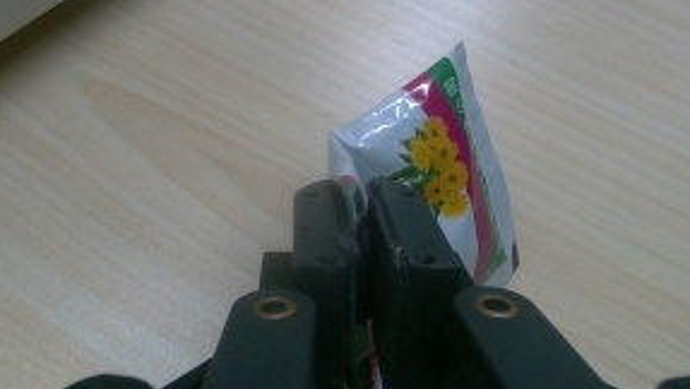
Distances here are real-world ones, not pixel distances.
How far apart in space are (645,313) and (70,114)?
178 mm

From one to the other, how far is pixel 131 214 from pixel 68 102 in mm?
44

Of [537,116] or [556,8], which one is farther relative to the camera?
[556,8]

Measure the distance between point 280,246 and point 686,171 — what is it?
16.1 cm

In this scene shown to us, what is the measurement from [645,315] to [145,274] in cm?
14.1

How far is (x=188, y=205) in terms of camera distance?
0.455ft

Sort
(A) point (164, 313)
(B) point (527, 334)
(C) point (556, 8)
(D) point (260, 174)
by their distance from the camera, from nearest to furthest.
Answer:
(B) point (527, 334) < (A) point (164, 313) < (D) point (260, 174) < (C) point (556, 8)

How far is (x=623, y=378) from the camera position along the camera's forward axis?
0.471ft

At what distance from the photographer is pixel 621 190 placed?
0.620 ft

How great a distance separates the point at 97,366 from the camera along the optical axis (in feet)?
0.360

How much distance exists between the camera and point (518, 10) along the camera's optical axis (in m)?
0.244

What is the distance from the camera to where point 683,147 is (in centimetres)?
21.4

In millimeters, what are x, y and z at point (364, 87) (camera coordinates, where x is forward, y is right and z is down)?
(185, 6, -38)

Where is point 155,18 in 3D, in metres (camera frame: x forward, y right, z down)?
(0.179, -0.067, -0.063)

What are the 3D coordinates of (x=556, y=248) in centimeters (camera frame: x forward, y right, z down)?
(16.6, 6.4, 1.7)

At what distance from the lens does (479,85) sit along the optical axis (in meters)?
0.203

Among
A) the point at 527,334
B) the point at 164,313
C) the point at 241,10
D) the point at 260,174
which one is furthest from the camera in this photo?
the point at 241,10

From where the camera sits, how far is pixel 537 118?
201 mm

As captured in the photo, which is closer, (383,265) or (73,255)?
(383,265)

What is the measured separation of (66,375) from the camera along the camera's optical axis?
0.107m

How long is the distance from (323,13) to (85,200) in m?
0.120

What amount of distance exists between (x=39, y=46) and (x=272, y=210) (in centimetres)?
9.3
